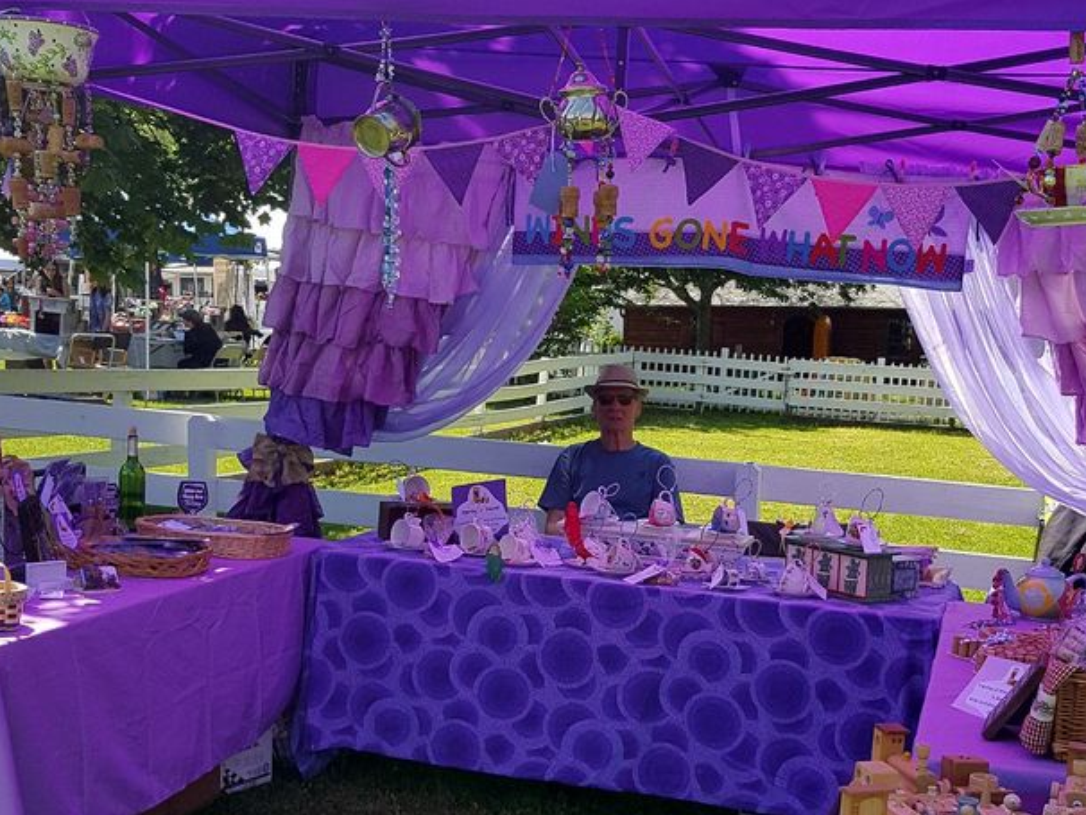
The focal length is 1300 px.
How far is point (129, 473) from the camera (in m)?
4.180
